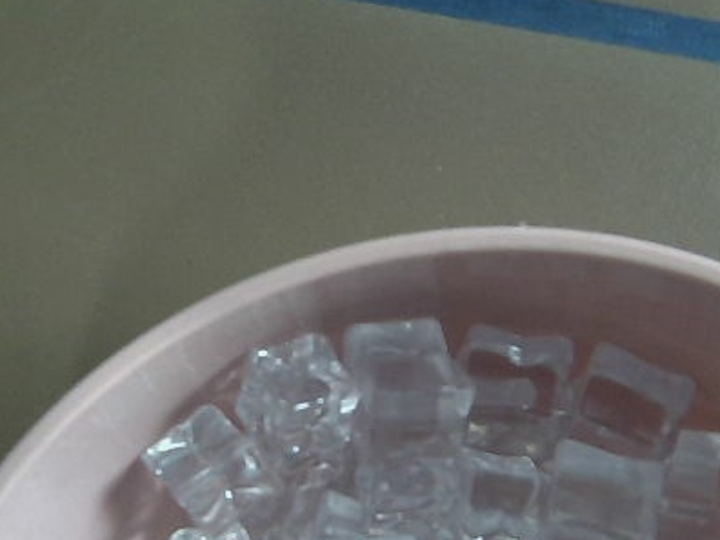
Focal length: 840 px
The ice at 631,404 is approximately 2.3 cm in width.
